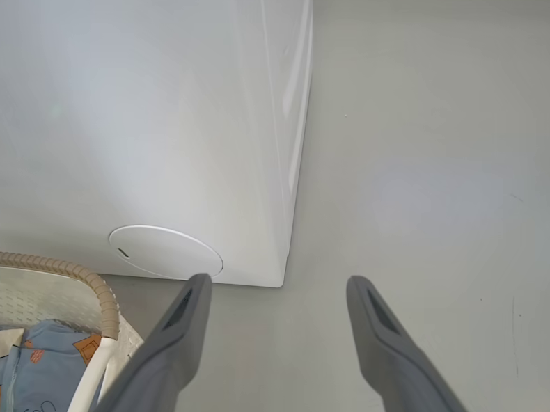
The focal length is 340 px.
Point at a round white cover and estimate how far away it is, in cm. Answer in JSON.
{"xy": [165, 250], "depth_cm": 31.0}
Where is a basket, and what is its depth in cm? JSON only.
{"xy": [101, 291], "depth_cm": 24.0}
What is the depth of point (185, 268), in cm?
34.0
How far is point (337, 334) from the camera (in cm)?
33.7
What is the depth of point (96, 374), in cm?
19.9
